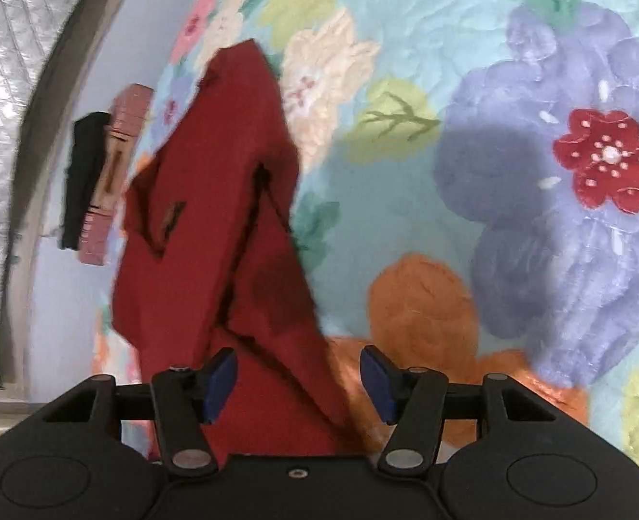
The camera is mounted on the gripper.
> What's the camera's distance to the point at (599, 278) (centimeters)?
roughly 9.7 centimetres
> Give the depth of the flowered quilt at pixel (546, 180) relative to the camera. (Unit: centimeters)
roughly 11.6 centimetres
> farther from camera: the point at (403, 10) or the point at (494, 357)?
the point at (403, 10)
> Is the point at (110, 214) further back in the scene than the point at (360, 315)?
yes
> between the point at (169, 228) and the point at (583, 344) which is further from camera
the point at (169, 228)
